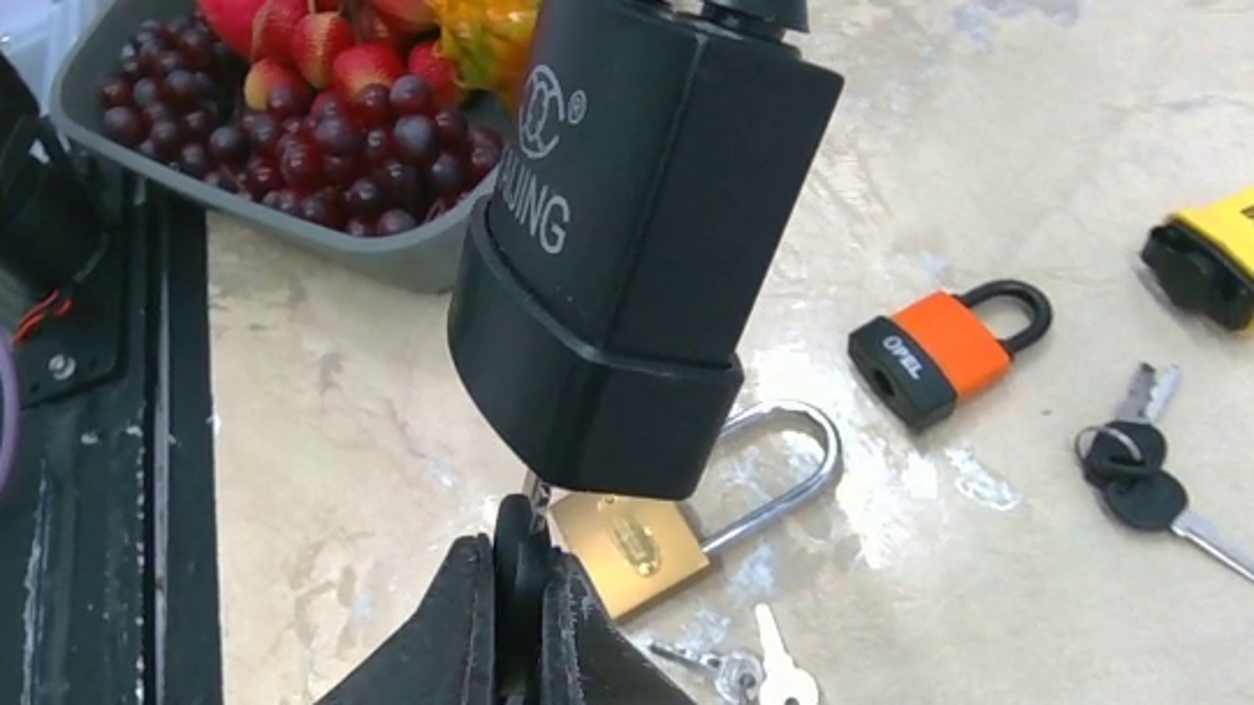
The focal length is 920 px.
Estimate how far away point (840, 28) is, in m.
0.42
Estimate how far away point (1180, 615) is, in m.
0.29
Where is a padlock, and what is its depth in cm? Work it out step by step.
Location: (926, 358)
Edge pixels: (873, 390), (1036, 288)
Size in the image = √((1036 − 873)² + (390 − 288)²) = 192 px
Real size ≈ 7.1 cm
Depth = focal length × real size ÷ size in the image = 920 × 7.1 ÷ 192 = 34.0 cm
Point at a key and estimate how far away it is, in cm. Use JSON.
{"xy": [1148, 504], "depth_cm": 29.7}
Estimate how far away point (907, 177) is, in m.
0.38
